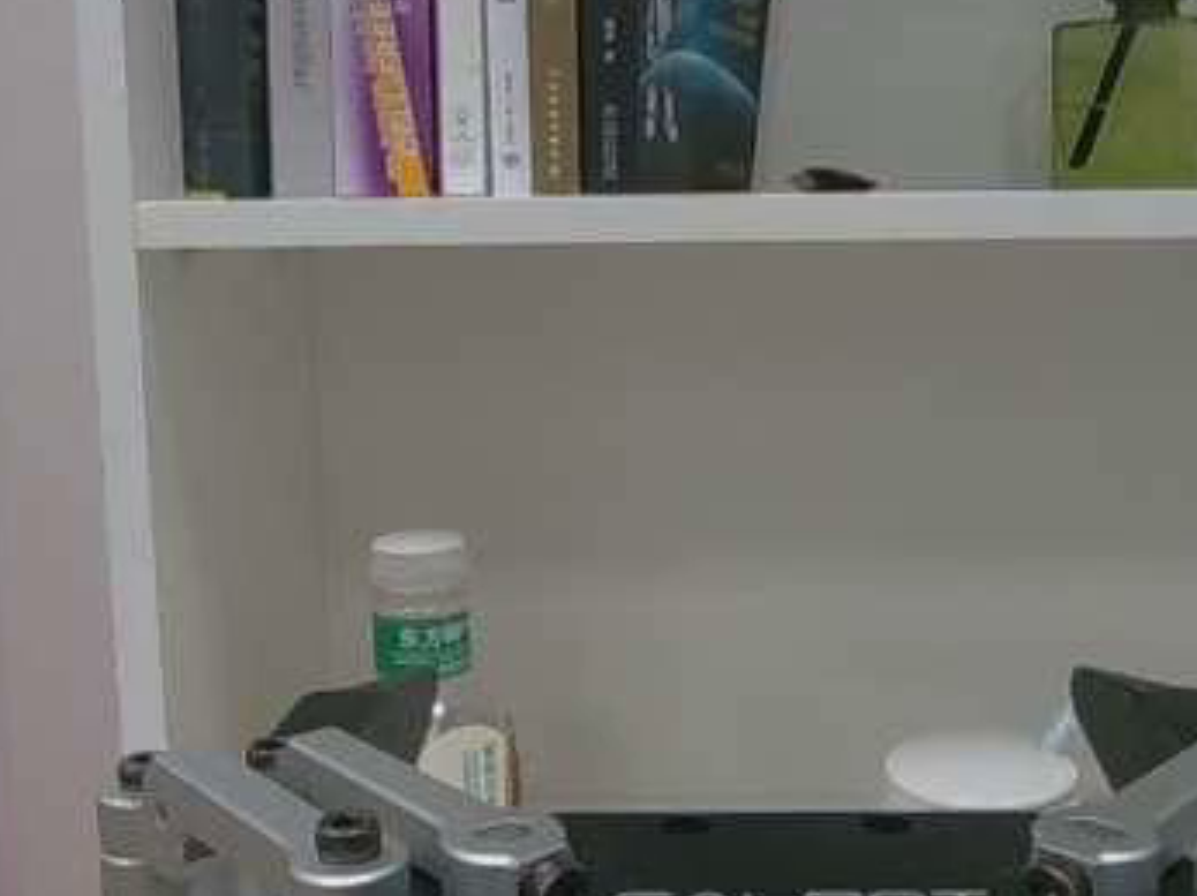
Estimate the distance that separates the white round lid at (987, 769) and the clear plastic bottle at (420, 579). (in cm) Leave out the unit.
26
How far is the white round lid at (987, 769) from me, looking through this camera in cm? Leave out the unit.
59
